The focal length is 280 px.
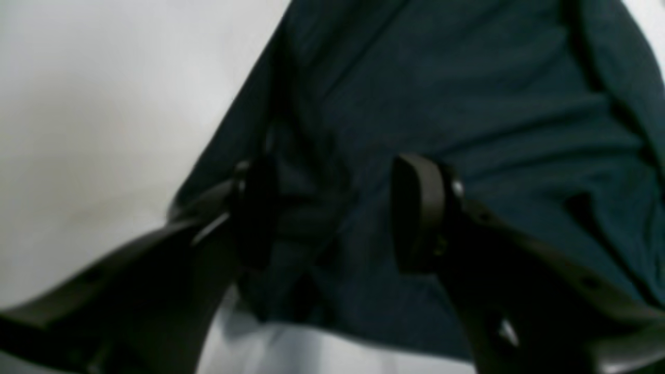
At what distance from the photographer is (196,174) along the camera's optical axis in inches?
5.05

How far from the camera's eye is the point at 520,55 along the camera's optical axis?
0.679 feet

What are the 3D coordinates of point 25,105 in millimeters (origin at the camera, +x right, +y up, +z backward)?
(-124, 33, -109)

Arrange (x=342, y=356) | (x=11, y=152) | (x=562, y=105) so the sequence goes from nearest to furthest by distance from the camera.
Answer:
1. (x=11, y=152)
2. (x=342, y=356)
3. (x=562, y=105)

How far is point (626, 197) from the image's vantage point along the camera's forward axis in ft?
0.779

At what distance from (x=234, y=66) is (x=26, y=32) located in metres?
0.080

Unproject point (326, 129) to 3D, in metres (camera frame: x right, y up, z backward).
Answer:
(-0.006, 0.032, -0.152)

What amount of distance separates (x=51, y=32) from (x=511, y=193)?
0.259 metres

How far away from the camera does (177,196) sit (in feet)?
0.412

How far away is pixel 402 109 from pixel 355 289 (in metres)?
0.107

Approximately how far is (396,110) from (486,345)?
13.0 cm

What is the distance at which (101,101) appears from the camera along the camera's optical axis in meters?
0.118

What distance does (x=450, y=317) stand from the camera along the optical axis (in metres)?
0.153

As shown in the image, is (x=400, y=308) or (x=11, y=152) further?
(x=400, y=308)

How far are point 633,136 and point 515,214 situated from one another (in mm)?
158

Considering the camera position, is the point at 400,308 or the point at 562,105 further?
the point at 562,105

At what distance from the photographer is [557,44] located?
0.729 ft

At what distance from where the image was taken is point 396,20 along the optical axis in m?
0.173

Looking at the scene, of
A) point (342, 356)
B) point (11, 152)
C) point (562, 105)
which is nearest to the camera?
point (11, 152)

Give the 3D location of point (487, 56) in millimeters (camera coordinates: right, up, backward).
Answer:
(105, 94, -197)

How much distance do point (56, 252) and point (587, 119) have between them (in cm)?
34.2

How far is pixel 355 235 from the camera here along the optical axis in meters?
0.138
